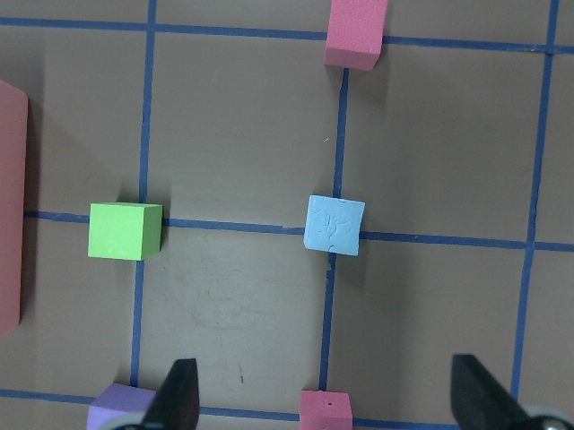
the block at pixel (x=334, y=219) left or right of hand: right
the block at pixel (x=334, y=219) forward separation from the jaw tips along the gripper's pointing direction: 30cm
TCP vertical move in camera frame for the block at pixel (x=334, y=219): up
